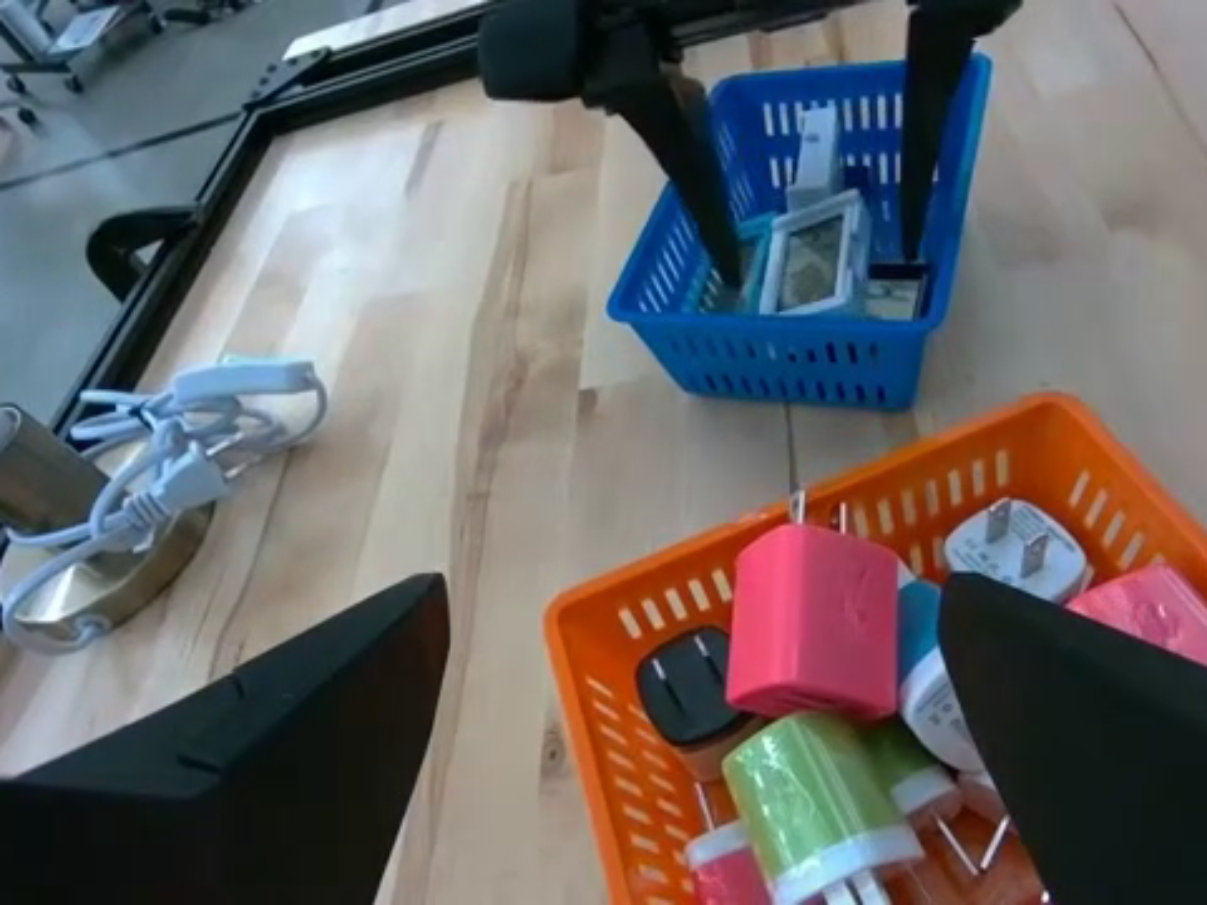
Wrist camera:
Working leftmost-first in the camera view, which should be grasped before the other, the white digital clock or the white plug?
the white digital clock
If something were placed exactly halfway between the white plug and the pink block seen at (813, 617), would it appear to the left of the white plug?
yes
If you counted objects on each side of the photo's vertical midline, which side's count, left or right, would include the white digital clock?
right
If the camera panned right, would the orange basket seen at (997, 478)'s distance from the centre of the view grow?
no
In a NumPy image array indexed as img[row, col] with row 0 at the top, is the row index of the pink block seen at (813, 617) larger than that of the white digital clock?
yes
